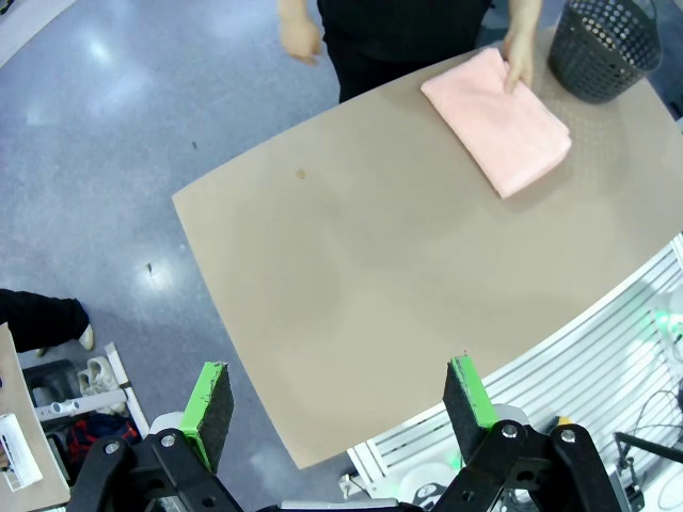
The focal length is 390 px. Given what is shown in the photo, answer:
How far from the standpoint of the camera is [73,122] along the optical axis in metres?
1.841

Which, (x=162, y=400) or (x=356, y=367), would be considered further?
(x=162, y=400)

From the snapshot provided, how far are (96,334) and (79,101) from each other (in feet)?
4.681

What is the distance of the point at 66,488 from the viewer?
82.3cm

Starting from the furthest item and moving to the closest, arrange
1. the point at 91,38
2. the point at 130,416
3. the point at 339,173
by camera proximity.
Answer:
1. the point at 91,38
2. the point at 130,416
3. the point at 339,173

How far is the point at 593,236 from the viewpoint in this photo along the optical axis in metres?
0.672

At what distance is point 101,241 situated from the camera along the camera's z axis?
169.4 centimetres

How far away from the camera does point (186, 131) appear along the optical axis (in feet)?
5.737

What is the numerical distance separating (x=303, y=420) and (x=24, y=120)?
2766 mm

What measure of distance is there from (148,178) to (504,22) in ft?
5.800

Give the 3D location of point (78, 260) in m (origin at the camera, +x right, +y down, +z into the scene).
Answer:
(-1.358, -0.007, 1.689)

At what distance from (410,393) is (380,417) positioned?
0.069 meters

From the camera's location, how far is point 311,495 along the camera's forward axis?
146.5 centimetres

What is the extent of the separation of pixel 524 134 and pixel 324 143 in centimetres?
39.0

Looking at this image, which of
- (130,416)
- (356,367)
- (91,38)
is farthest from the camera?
(91,38)

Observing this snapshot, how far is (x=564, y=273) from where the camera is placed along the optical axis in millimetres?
666

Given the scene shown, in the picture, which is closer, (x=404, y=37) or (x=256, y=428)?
(x=404, y=37)

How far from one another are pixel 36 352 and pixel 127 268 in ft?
2.665

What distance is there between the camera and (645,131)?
69.8cm

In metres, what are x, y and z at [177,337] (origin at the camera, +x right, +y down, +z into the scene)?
(-0.719, 0.333, 1.588)

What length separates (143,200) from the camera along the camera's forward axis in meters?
1.708

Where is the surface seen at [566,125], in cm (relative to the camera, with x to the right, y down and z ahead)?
(49.4, -29.9, 71.2)
